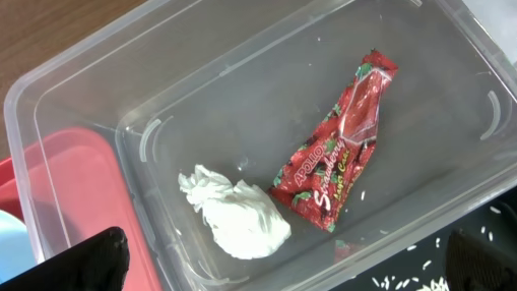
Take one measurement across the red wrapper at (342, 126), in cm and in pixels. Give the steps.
Real size ~ 13.5 cm
Edge pixels: (298, 215), (380, 53)
Size in the image = sqrt((380 - 298)**2 + (215 - 53)**2) = 182 px
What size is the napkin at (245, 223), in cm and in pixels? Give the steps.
Real size ~ 7.9 cm
Edge pixels: (204, 167), (268, 255)
Size in the image = sqrt((268 - 204)**2 + (255 - 167)**2) = 109 px
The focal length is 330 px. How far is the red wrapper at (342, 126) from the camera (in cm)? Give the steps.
Depth = focal length * real size / size in the image = 330 * 13.5 / 182 = 24.5 cm
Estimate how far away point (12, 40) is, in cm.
33.9
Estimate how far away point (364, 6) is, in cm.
28.2
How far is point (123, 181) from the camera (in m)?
0.265
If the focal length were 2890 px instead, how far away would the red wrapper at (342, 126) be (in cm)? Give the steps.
Depth = focal length * real size / size in the image = 2890 * 13.5 / 182 = 214.4 cm
